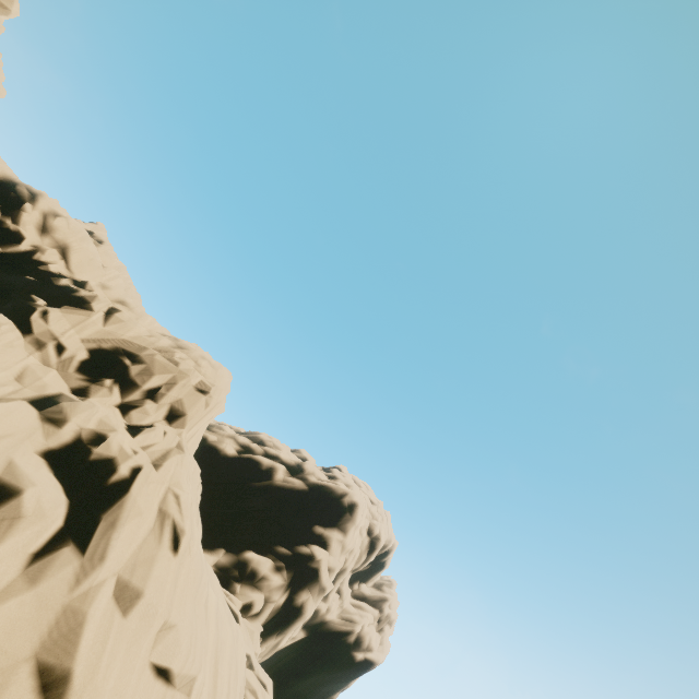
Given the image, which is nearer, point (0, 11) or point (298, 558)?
point (0, 11)

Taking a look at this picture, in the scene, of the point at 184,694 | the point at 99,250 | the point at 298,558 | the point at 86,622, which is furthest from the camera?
the point at 99,250

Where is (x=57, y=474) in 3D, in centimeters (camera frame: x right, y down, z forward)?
(-825, 353, 987)

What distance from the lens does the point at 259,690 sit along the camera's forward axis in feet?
54.0

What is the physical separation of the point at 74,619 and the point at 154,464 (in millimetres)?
5417

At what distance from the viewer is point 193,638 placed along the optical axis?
31.0ft

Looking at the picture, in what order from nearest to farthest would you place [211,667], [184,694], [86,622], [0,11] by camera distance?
[86,622]
[184,694]
[211,667]
[0,11]

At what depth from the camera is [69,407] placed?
11922 mm

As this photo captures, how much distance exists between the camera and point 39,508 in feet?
27.7

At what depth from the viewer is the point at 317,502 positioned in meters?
29.0

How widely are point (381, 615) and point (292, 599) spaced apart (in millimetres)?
15386

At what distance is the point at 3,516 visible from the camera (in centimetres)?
788

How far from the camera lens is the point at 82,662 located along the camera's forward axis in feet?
21.9

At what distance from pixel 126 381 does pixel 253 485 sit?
14.4m

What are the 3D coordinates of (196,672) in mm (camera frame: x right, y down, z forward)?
(-4051, 8520, 9227)

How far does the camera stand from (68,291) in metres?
18.4

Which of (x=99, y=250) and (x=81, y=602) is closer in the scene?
(x=81, y=602)

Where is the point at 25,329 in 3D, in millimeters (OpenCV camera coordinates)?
(-13790, -860, 14883)

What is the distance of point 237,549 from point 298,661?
46.6ft

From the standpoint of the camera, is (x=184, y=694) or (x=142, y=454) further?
(x=142, y=454)

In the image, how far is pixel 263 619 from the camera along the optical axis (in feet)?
73.4

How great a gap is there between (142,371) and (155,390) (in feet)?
3.76

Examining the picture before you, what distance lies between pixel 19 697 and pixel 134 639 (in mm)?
2278
